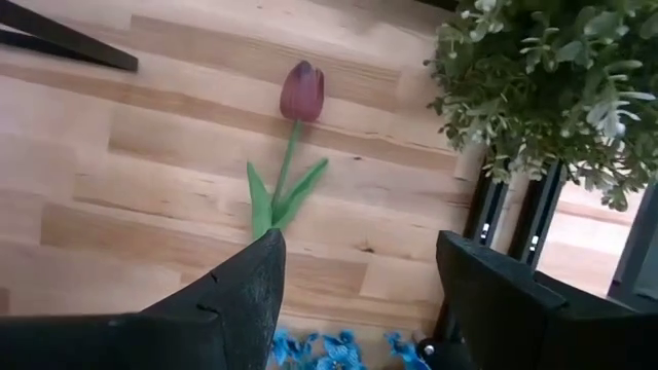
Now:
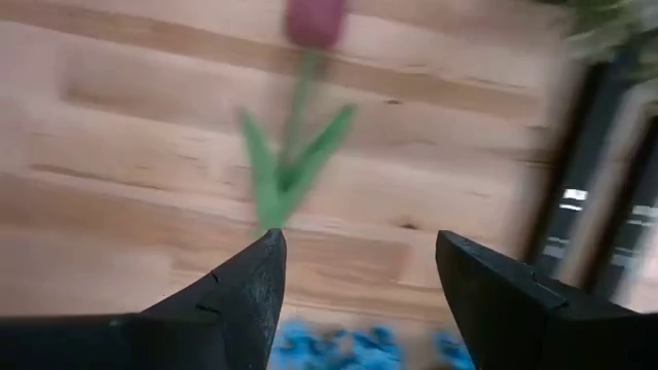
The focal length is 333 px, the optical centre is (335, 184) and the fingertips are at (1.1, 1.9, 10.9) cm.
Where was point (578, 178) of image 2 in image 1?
[487, 215]
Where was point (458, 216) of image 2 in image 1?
[403, 242]
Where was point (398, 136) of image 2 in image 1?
[360, 182]
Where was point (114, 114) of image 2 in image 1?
[146, 161]
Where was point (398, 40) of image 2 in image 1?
[360, 115]
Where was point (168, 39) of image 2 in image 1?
[195, 109]
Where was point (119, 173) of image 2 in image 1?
[146, 205]
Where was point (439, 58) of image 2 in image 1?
[388, 128]
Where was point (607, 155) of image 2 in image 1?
[507, 199]
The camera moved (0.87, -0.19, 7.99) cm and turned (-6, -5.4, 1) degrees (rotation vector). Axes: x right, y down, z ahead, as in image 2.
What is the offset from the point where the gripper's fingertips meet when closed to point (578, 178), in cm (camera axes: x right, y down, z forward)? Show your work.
Same point in image 1: (487, 215)
Lens distortion: small
Without the rotation = (487, 215) rotated by (6, 5.4, -1) degrees = (526, 178)
Parallax in x = 526 - 578 = -52 px
Pixels from centre = 526 - 335 = 191 px
Depth = (focal length * move right - pixels from centre * move ahead) / parallax = (333 * 0.87 - 191 * 7.99) / (-52) = (289.71 - 1526.09) / (-52) = -1236.38 / (-52) = 23.8 cm
Right of the camera ~ 17.6 cm
Down from the camera ~ -0.4 cm
Offset = (right, down, depth) - fingertips = (17.6, -0.4, 23.8) - (1.1, 1.9, 10.9) = (16.5, -2.3, 12.9) cm
Between the fingers? no
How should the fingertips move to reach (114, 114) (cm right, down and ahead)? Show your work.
Same point in image 1: (146, 161)
Lens distortion: small
Without the rotation = (146, 161) rotated by (6, 5.4, -1) degrees = (183, 130)
Parallax in x = 183 - 114 = 69 px
Pixels from centre = 183 - 335 = -152 px
Depth = (focal length * move right - pixels from centre * move ahead) / parallax = (333 * 0.87 - (-152) * 7.99) / 69 = (289.71 - (-1214.48)) / 69 = 1504.19 / 69 = 21.8 cm
Right of the camera ~ -14.7 cm
Down from the camera ~ -4.6 cm
Offset = (right, down, depth) - fingertips = (-14.7, -4.6, 21.8) - (1.1, 1.9, 10.9) = (-15.8, -6.5, 10.9) cm
Between the fingers? no
